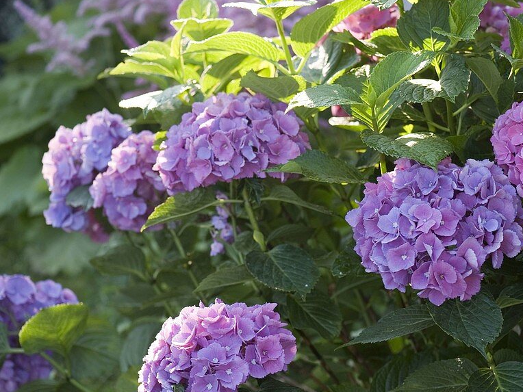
Quick check: width of the hydrangea floret at pixel [437, 226]? -> 157 mm.
